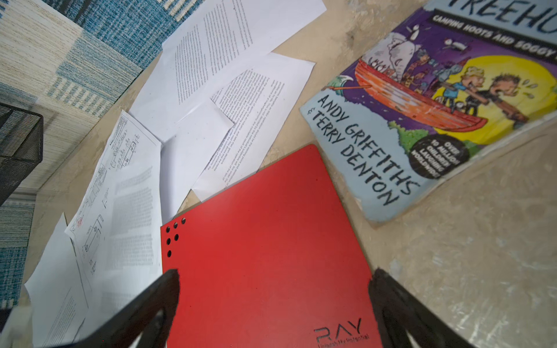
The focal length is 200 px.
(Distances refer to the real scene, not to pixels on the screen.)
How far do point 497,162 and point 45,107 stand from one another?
31.86 inches

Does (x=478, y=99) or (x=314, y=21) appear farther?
(x=314, y=21)

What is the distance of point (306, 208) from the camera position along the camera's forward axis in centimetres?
19.6

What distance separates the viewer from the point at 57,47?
0.394 m

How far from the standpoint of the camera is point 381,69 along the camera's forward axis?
0.555 feet

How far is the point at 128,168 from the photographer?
386mm

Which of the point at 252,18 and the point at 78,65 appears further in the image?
the point at 78,65

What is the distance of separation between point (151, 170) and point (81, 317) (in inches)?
11.25

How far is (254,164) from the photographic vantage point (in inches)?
9.54

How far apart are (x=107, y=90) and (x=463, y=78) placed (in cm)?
66.8

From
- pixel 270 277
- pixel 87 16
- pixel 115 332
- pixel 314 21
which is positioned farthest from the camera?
pixel 87 16

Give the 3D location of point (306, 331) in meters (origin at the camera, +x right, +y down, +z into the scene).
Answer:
(0.027, 0.130, 0.170)

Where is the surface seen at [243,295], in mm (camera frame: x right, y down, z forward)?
(-33, 119, 200)

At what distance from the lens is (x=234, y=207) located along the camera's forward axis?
230 millimetres

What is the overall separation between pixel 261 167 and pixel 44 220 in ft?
2.415

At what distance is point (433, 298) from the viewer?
0.140 metres

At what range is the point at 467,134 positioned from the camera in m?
0.126
